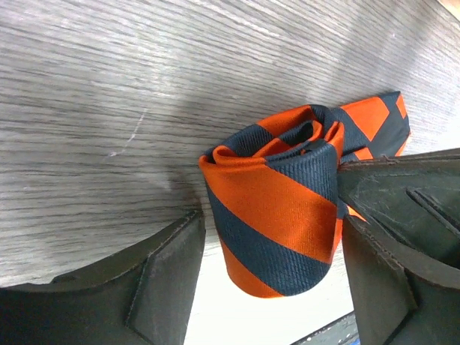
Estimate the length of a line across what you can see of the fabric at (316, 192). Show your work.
Physical size ≈ 7.0 cm
Opposite edges: (294, 109), (333, 253)
Size in pixels = √((333 - 294)² + (253 - 109)²) = 149 px
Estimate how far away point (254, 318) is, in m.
0.222
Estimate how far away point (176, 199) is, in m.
0.139
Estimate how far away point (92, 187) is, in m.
0.113
